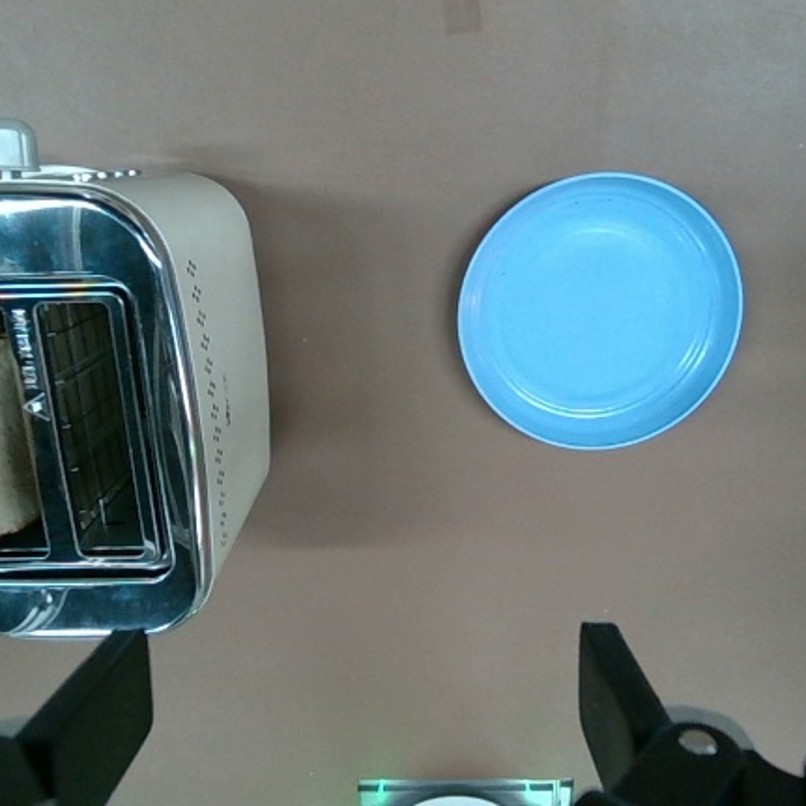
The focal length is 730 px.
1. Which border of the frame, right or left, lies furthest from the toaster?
right
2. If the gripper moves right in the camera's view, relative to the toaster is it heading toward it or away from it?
away from it
